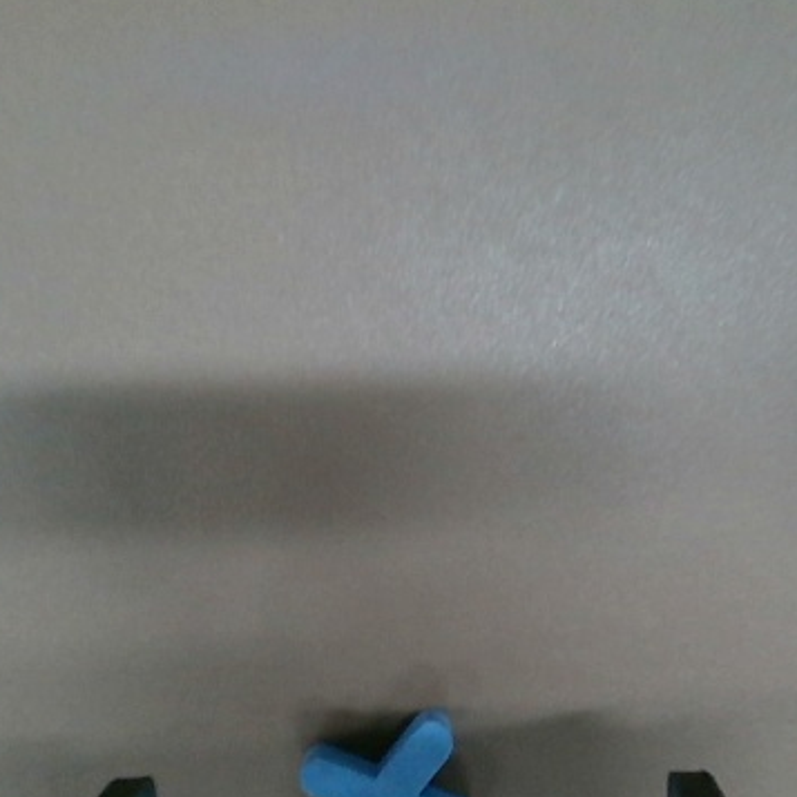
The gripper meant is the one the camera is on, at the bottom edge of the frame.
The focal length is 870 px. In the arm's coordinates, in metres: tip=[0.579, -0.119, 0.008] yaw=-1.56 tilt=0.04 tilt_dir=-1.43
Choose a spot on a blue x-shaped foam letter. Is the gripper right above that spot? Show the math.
Blue x-shaped foam letter: at (387, 793)
Going straight down, the gripper lands at: (415, 765)
Offset right in the picture: about -0.006 m
Offset up in the picture: about -0.006 m
Picture right, in the arm's axes = (cos(yaw), sin(yaw)) = (cos(-1.56), sin(-1.56)) = (0.011, -1.000)
Picture up, in the arm's axes = (-sin(yaw), cos(yaw)) = (1.000, 0.011)
Move = offset right * picture right + offset up * picture up = -0.006 * (0.011, -1.000) + (-0.006) * (1.000, 0.011) = (-0.006, 0.006) m
Goal = tip + move = (0.579, -0.119) + (-0.006, 0.006) = (0.573, -0.113) m
Distance to move = sqrt((-0.006)^2 + 0.006^2) = 0.008 m
Lined up (within 0.02 m)? 0.008 < 0.02, so yes
